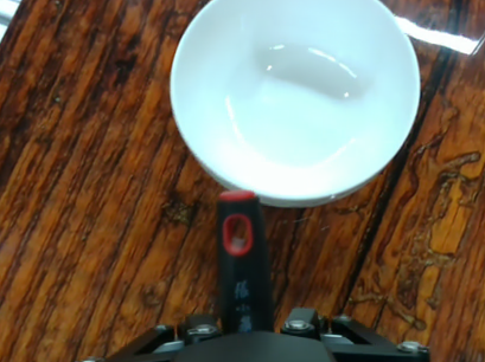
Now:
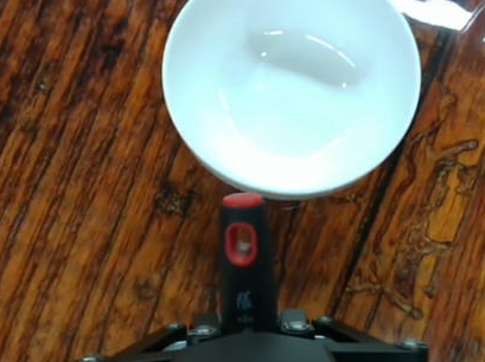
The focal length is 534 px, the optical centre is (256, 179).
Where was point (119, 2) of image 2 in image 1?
[133, 20]
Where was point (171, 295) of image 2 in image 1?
[176, 303]
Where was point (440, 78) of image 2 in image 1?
[442, 92]
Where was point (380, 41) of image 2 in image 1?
[381, 55]
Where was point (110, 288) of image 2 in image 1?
[117, 295]
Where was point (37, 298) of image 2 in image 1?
[45, 305]
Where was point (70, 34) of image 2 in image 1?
[86, 50]
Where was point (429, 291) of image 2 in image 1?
[432, 302]
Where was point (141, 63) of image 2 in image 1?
[152, 77]
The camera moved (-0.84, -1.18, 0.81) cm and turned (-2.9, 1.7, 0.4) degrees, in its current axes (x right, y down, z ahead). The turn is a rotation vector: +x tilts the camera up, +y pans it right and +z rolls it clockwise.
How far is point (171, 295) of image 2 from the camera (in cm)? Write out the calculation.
Same point in image 1: (176, 303)
Lens distortion: small
Corrected for the turn = (176, 303) rotated by (2.9, -1.7, -0.4) degrees = (161, 276)
Shift in y = 276 - 295 = -19 px
Pixels from centre = 276 - 179 = 97 px
Depth = (focal length * move down - pixels from centre * move ahead) / shift = (534 * (-1.18) - 97 * 0.81) / (-19) = (-630.12 - 78.57) / (-19) = -708.69 / (-19) = 37.3 cm
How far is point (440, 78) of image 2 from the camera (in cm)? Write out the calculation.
Same point in image 1: (442, 92)
Lens distortion: small
Corrected for the turn = (442, 92) rotated by (2.9, -1.7, -0.4) degrees = (425, 64)
Shift in x = 425 - 440 = -15 px
Pixels from centre = 425 - 256 = 169 px
Depth = (focal length * move right - pixels from centre * move ahead) / shift = (534 * (-0.84) - 169 * 0.81) / (-15) = (-448.56 - 136.89) / (-15) = -585.45 / (-15) = 39.0 cm
